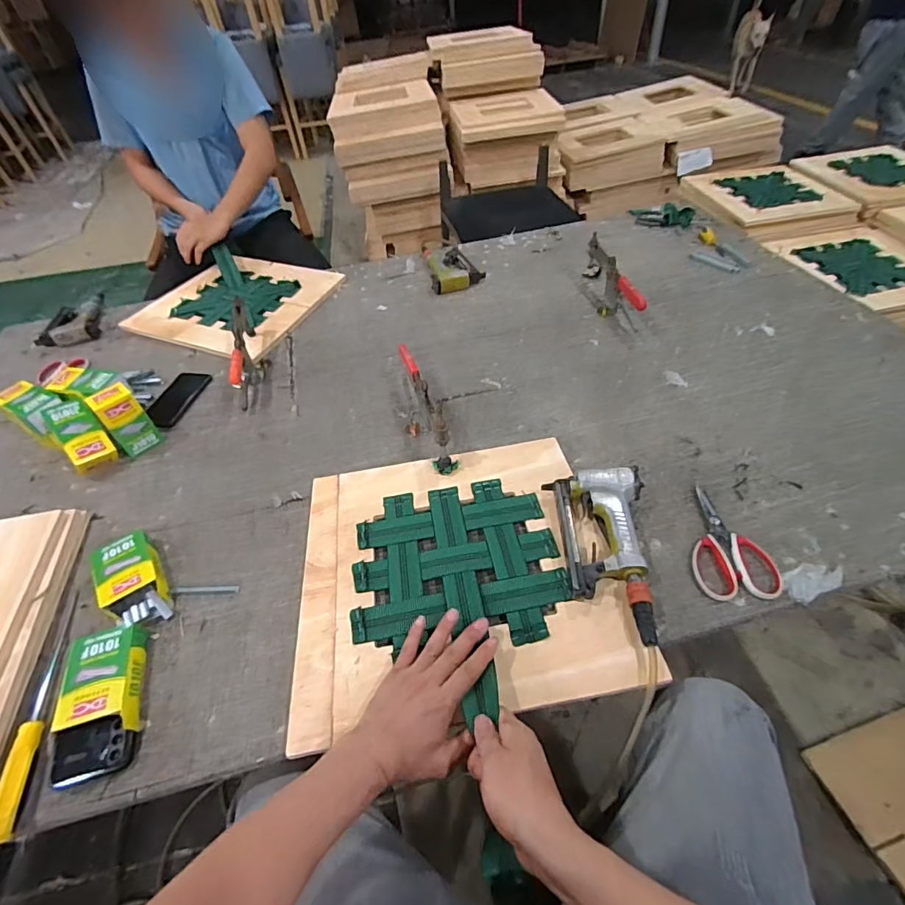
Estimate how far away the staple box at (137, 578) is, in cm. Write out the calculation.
Edges: (134, 531), (134, 624)
Physical size across the view ≈ 13.5 cm
Size in pixels = 624 - 531 = 93 px
Focal length ≈ 470 px
Depth = focal length * physical size / size in pixels = 470 * 13.5 / 93 = 68.2 cm
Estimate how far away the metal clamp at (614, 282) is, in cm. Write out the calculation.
Edges: (590, 238), (645, 311)
Physical size across the view ≈ 21.4 cm
Size in pixels = sqrt((645 - 590)^2 + (311 - 238)^2) = 91 px
Depth = focal length * physical size / size in pixels = 470 * 21.4 / 91 = 110.5 cm
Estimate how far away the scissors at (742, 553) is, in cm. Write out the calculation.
Edges: (693, 496), (783, 586)
Physical size across the view ≈ 17.9 cm
Size in pixels = sqrt((783 - 693)^2 + (586 - 496)^2) = 127 px
Depth = focal length * physical size / size in pixels = 470 * 17.9 / 127 = 66.2 cm
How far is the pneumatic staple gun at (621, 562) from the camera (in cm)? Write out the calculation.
Edges: (631, 466), (648, 648)
Physical size across the view ≈ 24.9 cm
Size in pixels = sqrt((648 - 631)^2 + (648 - 466)^2) = 183 px
Depth = focal length * physical size / size in pixels = 470 * 24.9 / 183 = 64.0 cm
